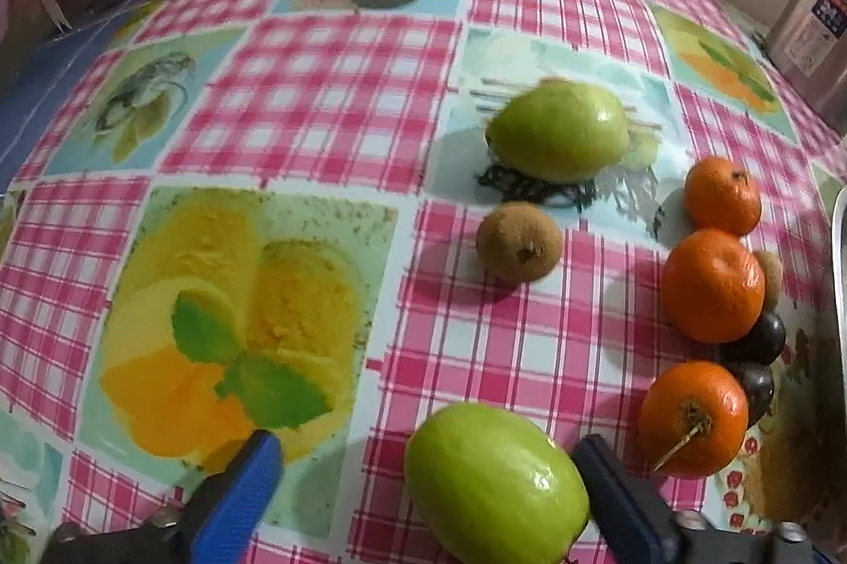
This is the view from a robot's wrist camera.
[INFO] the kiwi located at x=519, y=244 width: 2.5 cm
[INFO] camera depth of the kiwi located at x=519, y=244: 11.2 cm
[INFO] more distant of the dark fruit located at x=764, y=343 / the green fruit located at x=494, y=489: The dark fruit
